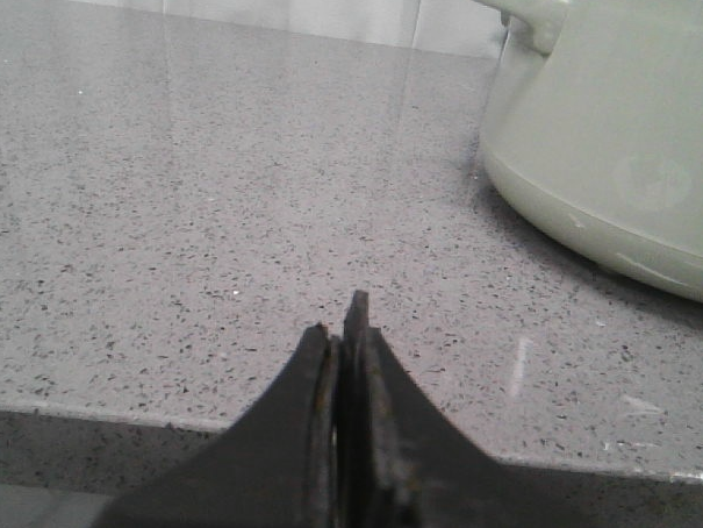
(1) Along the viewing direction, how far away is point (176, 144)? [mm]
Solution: 362 millimetres
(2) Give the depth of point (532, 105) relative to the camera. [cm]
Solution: 27.9 centimetres
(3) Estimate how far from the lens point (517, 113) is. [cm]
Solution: 29.1 centimetres
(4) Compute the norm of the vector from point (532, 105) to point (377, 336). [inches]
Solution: 8.3 inches
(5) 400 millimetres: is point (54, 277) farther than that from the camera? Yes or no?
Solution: No
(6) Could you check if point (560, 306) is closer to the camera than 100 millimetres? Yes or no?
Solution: No
